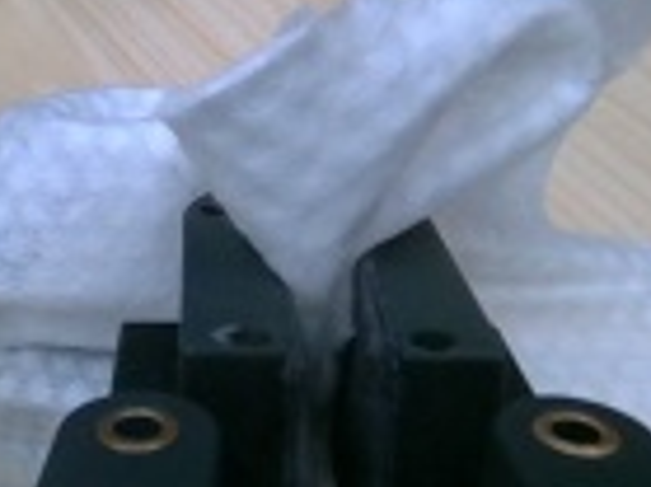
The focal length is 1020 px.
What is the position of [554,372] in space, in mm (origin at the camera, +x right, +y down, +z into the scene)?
(22, 13, 106)

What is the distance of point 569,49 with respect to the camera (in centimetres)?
9.9

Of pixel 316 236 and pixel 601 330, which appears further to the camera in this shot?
pixel 601 330

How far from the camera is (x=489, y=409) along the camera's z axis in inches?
3.01

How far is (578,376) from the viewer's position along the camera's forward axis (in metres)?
0.106

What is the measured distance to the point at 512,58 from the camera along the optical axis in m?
0.097

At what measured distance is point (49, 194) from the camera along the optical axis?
10.2 centimetres

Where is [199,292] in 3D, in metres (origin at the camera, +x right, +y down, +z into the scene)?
(-0.011, 0.004, 0.083)

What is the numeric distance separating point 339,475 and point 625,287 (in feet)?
0.139

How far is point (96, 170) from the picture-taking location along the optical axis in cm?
10.2

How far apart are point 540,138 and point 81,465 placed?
5.6 centimetres

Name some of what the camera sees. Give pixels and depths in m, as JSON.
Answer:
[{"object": "bunched white textured wet wipe", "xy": [377, 152], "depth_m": 0.092}]

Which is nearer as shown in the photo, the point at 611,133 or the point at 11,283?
the point at 11,283

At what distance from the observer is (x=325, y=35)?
91 mm

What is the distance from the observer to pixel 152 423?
0.233 ft

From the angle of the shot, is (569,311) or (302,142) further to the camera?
(569,311)

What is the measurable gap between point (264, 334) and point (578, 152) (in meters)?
0.164
